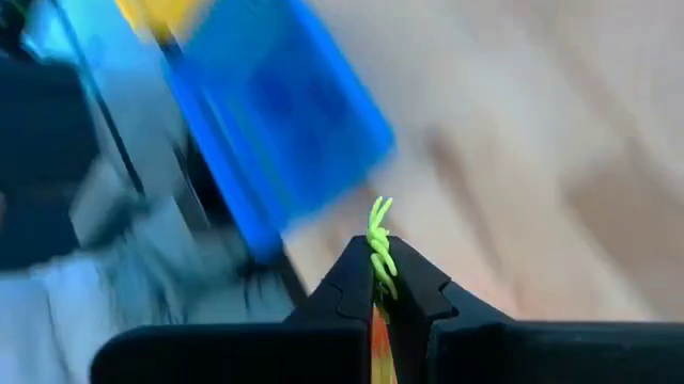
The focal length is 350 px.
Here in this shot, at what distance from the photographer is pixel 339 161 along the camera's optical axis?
0.805 ft

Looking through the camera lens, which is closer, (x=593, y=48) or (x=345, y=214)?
(x=593, y=48)

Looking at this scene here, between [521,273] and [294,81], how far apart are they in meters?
0.198

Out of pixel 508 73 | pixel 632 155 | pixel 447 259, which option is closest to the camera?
pixel 632 155

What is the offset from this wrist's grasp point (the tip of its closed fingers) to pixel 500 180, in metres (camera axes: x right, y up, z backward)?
(0.074, 0.025, -0.084)

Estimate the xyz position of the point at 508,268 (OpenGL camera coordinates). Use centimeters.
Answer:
(9.1, -4.3, -19.6)

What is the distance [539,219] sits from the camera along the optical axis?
0.607 feet

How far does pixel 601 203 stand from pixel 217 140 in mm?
233

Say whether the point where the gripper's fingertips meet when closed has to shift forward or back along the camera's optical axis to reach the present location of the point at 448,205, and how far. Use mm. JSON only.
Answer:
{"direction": "forward", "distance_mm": 101}

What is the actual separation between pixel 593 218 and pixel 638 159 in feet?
0.109

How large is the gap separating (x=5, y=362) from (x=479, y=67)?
2.281 ft

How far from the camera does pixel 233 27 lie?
239 millimetres

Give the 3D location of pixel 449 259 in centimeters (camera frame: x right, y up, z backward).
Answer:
(6.2, -4.2, -21.3)

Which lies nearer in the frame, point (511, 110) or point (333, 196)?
point (511, 110)

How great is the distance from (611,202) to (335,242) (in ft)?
0.549

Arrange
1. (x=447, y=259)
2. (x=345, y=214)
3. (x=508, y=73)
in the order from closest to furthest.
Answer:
1. (x=508, y=73)
2. (x=447, y=259)
3. (x=345, y=214)

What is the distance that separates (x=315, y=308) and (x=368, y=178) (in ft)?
0.584

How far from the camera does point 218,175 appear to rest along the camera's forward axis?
0.228 meters

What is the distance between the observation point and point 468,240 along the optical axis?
0.206 metres

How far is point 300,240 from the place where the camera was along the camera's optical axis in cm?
27.3

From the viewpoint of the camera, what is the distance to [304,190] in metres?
0.263

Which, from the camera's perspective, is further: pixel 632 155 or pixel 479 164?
pixel 479 164

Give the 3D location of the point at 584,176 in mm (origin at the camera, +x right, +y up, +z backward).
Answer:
(118, 8, -173)

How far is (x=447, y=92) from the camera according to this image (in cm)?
20.3

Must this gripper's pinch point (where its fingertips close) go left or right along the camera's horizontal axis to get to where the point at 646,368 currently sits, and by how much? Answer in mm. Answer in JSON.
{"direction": "right", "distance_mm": 20}

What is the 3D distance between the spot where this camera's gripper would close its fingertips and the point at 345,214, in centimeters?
14.1

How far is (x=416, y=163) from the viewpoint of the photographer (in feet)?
0.715
